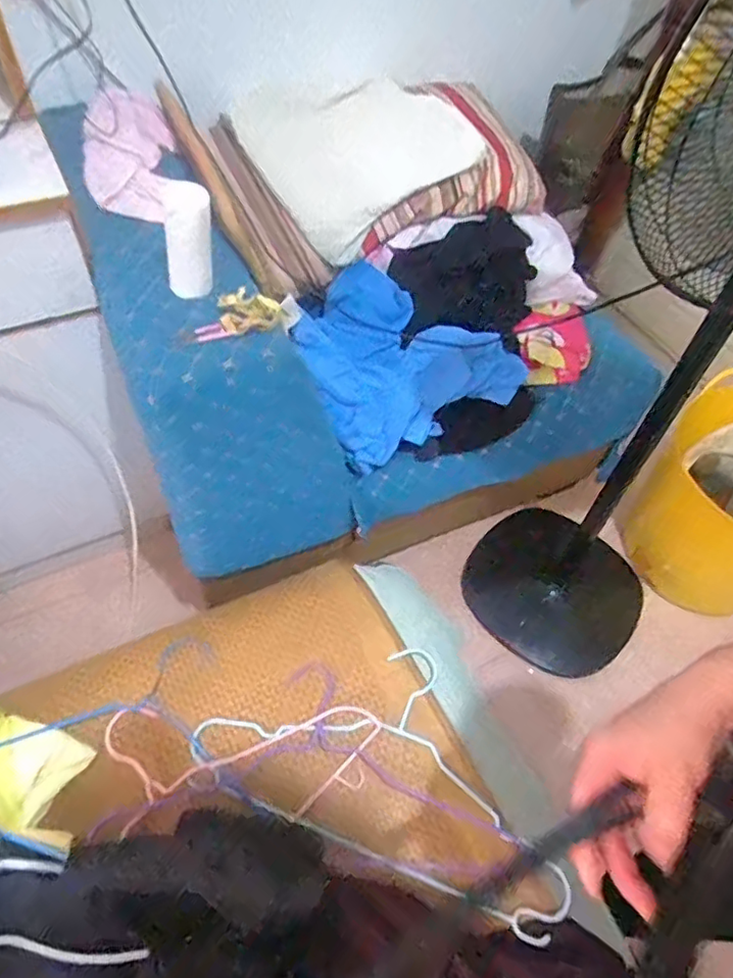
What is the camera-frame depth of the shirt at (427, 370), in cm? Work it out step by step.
Opposite edges: (339, 445), (518, 356)
Real size parallel to the image plane ≈ 36.8 cm
Size in pixels = √((518 - 339)² + (445 - 356)²) = 200 px
Focal length ≈ 600 px
Depth = focal length · real size / size in pixels = 600 · 36.8 / 200 = 110.4 cm
